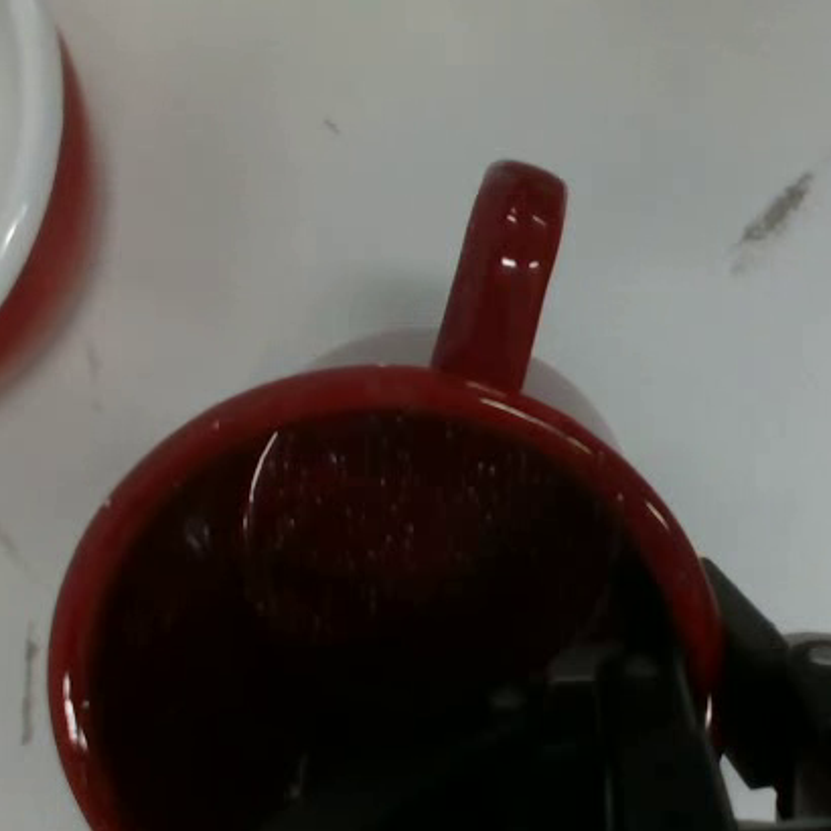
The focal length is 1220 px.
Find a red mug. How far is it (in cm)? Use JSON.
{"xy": [367, 546], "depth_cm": 22.5}
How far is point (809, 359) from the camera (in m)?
0.280
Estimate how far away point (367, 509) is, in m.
0.222
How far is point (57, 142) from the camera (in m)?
0.258
